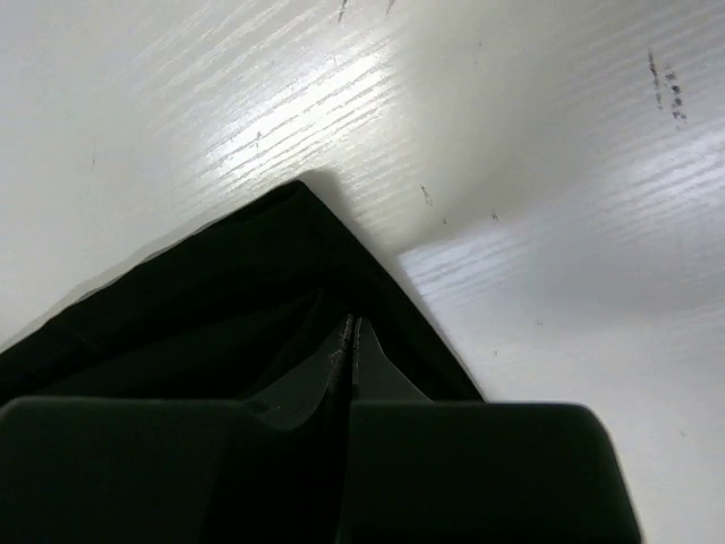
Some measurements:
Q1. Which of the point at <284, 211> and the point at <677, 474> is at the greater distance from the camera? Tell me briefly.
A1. Probably the point at <677, 474>.

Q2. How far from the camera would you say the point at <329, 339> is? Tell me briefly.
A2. I'd say 121 millimetres.

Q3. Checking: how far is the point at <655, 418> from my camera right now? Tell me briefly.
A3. Close to 180 millimetres.

